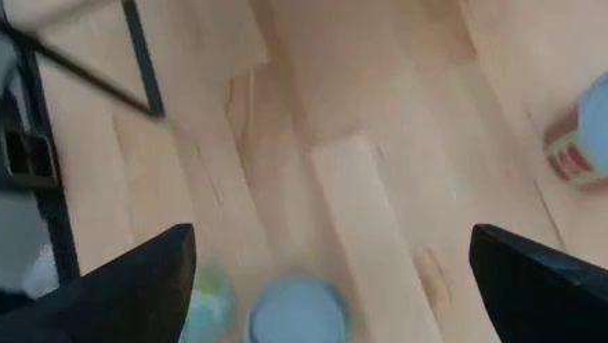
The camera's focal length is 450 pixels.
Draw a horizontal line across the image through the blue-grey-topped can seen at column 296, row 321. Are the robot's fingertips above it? yes
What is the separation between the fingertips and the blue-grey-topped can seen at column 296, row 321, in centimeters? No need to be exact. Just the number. 18
